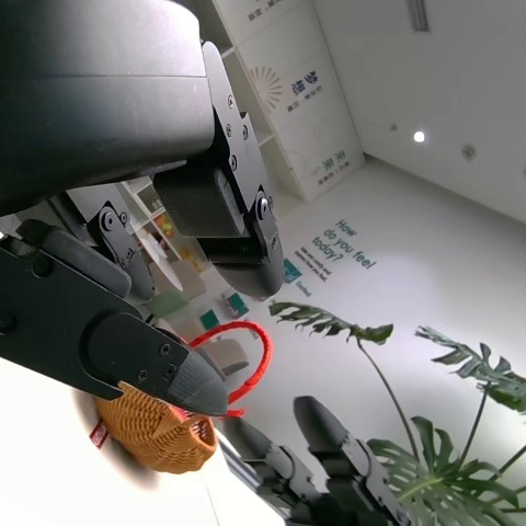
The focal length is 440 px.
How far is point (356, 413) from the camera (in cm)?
267.9
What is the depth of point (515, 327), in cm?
254.6
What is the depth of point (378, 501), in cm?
25.2
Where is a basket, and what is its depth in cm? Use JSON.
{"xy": [172, 441], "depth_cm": 45.8}
